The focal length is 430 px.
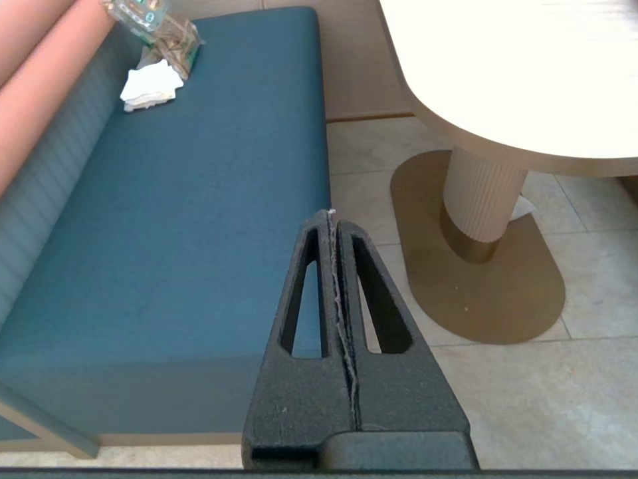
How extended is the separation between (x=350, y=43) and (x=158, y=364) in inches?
49.08

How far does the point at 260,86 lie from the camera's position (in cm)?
100.9

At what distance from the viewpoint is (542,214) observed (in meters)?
1.318

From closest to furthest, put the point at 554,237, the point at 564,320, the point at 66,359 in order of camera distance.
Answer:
the point at 66,359, the point at 564,320, the point at 554,237

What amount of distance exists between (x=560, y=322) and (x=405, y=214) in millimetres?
496

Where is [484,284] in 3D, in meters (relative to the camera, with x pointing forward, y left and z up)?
(1.153, -0.428, -0.117)

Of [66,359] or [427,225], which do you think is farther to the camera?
[427,225]

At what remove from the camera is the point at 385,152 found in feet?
5.042

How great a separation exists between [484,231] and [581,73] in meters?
0.716

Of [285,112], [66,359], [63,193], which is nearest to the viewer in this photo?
[66,359]

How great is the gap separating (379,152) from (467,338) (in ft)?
2.413

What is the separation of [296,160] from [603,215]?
0.998 meters

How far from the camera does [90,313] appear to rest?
2.042 ft

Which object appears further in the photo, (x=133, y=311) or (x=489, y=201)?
(x=489, y=201)

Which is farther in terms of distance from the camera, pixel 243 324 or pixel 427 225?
pixel 427 225

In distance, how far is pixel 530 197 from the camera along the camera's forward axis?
53.76 inches

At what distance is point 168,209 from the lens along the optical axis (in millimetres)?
763

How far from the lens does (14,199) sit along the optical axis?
677 mm

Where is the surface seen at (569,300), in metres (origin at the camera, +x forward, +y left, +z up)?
(1.127, -0.630, -0.154)

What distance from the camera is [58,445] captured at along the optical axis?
80.2cm

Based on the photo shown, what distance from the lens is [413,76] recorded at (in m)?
0.451

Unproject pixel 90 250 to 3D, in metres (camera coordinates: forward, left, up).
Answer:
(0.711, 0.392, -0.018)

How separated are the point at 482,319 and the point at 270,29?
0.964 meters
